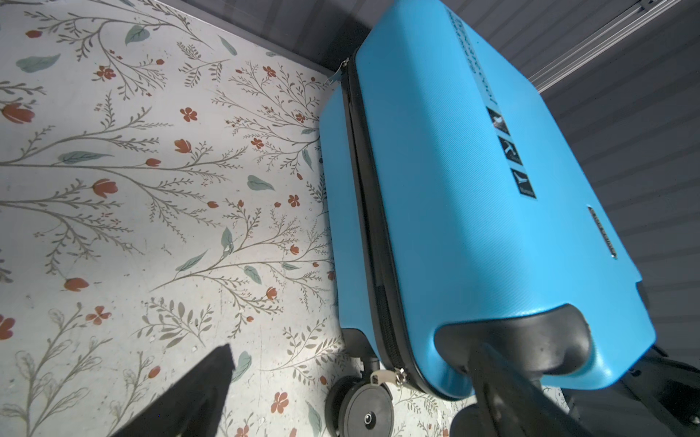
- Claim one: the luggage located at (x=479, y=251) sits left of the wheel located at (x=365, y=416). Claim two: the luggage located at (x=479, y=251) sits right of the wheel located at (x=365, y=416). Which claim is false, the first claim or the second claim?
(A) the first claim
(B) the second claim
- (A)
- A curtain is raised over the photo from its bottom edge. Which of the luggage located at (x=479, y=251) or the wheel located at (x=365, y=416) gets covered first?
(A) the wheel
(B) the luggage
- (A)
- Which of the wheel located at (x=365, y=416) or the luggage located at (x=479, y=251) could a straight wire from the camera reach using the shorter length?
(A) the wheel
(B) the luggage
- (B)
- Suppose two copies of the luggage located at (x=479, y=251) slid sideways at the same speed in opposite directions. Which way, left or right, is the one that exits the photo first going?
(A) left
(B) right
- (B)
